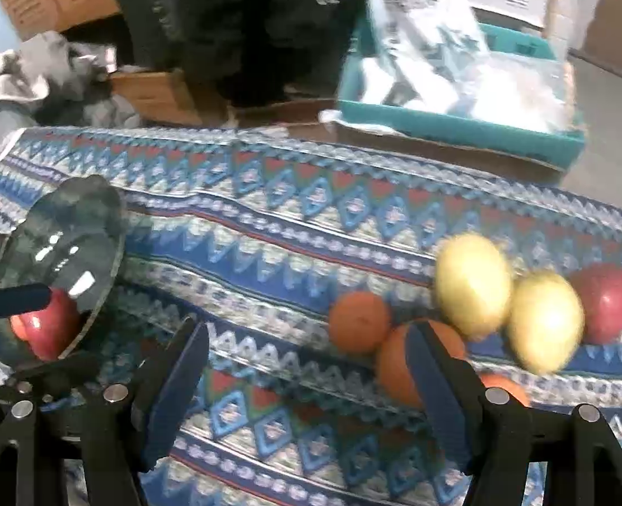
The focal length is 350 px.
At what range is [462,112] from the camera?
0.409 metres

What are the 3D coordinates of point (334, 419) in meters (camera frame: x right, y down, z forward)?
(0.018, 0.127, 0.242)

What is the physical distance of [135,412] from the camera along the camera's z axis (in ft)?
0.227

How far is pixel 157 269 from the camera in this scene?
295 millimetres

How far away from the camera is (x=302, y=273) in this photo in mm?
295

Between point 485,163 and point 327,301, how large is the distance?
0.304 m

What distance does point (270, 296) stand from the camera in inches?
11.33

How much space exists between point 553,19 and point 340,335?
66.4 cm

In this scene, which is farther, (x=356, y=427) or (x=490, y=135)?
(x=490, y=135)

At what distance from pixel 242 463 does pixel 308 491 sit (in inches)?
2.13

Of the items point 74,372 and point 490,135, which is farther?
point 490,135

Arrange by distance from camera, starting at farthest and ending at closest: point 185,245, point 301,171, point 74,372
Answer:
point 301,171 > point 185,245 > point 74,372

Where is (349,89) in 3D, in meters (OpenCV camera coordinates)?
(0.053, -0.223, 0.436)

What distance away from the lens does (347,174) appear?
1.044ft

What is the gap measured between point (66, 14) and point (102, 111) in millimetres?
331

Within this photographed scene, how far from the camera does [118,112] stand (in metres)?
0.856

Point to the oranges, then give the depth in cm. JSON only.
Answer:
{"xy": [359, 320], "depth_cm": 23.7}

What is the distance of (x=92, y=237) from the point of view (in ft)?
1.153
